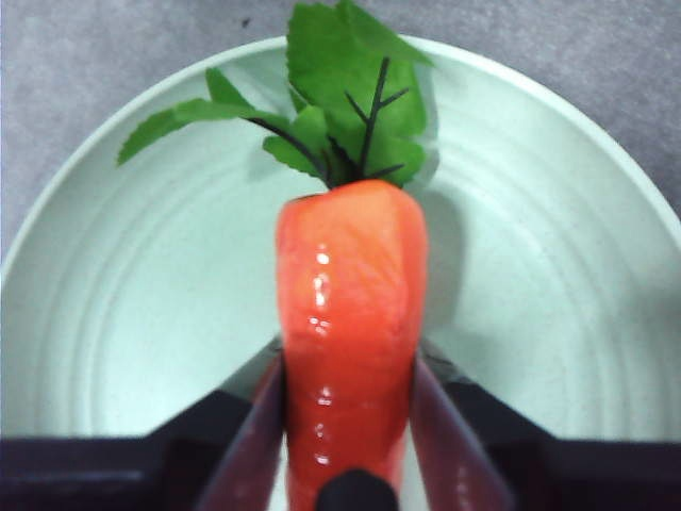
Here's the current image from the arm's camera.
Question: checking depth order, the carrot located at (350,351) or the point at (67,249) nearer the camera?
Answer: carrot located at (350,351)

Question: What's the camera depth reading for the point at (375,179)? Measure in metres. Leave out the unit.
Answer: 0.126

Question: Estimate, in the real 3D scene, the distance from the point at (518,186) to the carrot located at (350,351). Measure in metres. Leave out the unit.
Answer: 0.068

